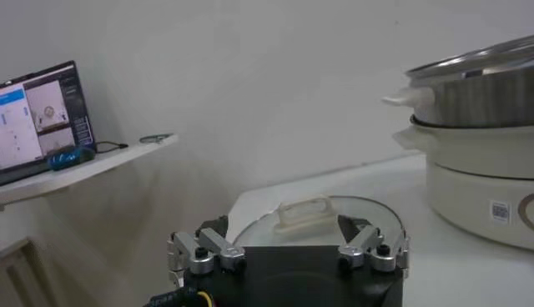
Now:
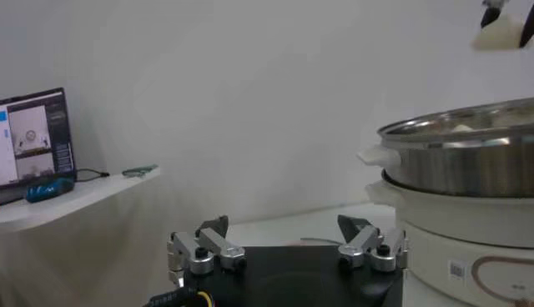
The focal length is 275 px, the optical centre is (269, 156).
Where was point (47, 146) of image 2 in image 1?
[66, 121]
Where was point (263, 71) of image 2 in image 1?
[275, 26]
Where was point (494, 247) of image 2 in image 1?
out of view
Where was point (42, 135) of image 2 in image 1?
[59, 110]
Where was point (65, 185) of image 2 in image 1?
[85, 153]
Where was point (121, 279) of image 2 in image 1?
[149, 247]
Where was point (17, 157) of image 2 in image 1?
[38, 134]
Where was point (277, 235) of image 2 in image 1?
[299, 196]
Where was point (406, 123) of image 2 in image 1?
[439, 64]
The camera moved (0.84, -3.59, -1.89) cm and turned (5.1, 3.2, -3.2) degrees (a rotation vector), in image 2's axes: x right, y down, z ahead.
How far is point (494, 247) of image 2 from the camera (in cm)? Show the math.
Match in image 1: out of view, so can't triangulate
Depth: about 29.9 cm
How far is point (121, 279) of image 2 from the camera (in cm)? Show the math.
Match in image 1: (149, 247)
Lens distortion: small
With the camera's turn undone = (149, 247) rotated by (-5.1, -3.2, 3.2) degrees = (120, 270)
Disparity in y = 270 - 279 = -9 px, too small to triangulate
Depth: about 86.8 cm
